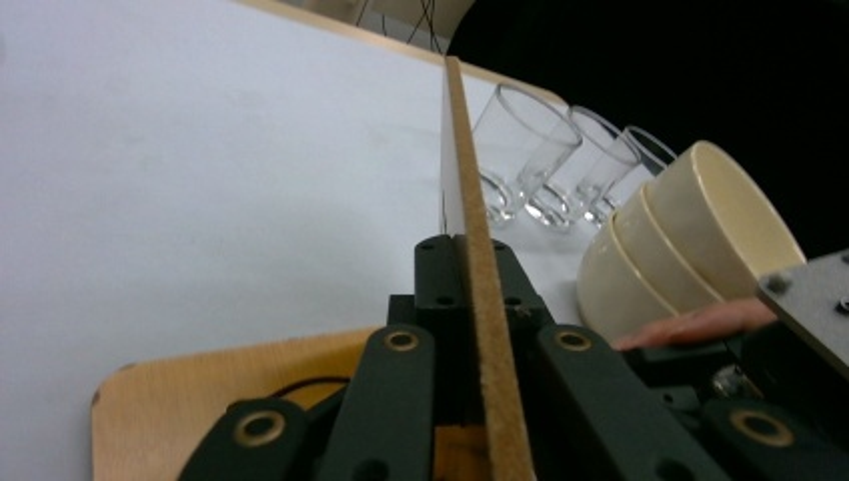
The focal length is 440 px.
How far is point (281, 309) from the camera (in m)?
0.20
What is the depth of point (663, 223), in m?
0.25
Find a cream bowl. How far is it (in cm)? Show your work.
Pixel: (685, 289)
Endpoints: (639, 272), (673, 248)
Span in the image = √((673 − 639)² + (272 − 248)²) = 42 px
Physical span ≈ 2.3 cm
Distance = focal length × physical span / span in the image = 440 × 2.3 / 42 = 24.1 cm
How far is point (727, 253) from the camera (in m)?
0.22
